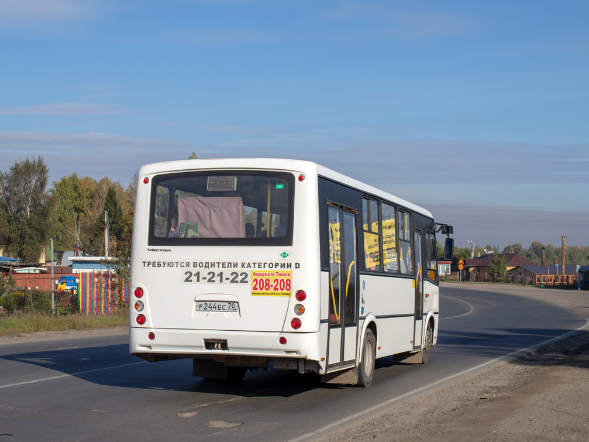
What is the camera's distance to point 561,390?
10.3m

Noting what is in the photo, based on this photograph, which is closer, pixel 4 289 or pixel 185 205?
pixel 185 205

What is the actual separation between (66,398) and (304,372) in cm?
322

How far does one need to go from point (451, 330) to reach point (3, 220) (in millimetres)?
57581

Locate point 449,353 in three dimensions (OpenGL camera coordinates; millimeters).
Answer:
(3775, -3235, -16495)

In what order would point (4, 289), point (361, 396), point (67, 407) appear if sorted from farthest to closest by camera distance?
1. point (4, 289)
2. point (361, 396)
3. point (67, 407)

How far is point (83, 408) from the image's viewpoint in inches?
324

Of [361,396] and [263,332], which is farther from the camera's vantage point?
[361,396]

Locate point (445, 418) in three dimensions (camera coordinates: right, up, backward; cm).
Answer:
(181, -236, -812)

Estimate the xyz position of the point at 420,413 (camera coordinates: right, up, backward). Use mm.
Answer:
(1571, -2393, -8414)

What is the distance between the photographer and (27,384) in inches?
391

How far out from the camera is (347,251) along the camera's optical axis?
947cm

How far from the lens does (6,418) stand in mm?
7544

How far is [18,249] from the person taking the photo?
7056 cm

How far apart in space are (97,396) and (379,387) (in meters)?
4.30

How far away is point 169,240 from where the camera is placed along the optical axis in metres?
8.80

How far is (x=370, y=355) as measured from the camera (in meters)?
10.5

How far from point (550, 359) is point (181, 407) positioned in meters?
9.90

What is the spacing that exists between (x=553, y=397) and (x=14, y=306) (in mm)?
21445

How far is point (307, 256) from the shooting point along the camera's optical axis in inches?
324

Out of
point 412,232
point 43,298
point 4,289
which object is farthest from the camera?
point 43,298

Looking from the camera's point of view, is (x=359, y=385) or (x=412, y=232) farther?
(x=412, y=232)

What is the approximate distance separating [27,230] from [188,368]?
63527 millimetres
